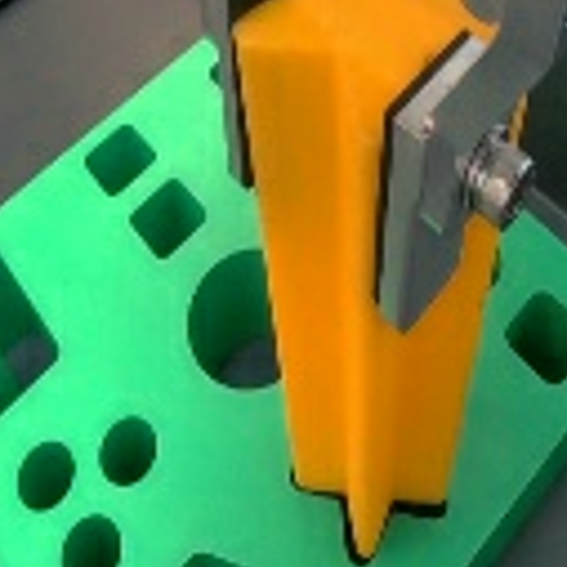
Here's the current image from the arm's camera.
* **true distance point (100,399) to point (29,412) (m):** 0.028
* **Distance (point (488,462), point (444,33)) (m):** 0.156
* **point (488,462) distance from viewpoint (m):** 0.247
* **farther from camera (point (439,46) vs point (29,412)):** point (29,412)
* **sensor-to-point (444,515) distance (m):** 0.236
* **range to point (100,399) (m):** 0.273
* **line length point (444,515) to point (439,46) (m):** 0.150
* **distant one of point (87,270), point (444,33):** point (87,270)
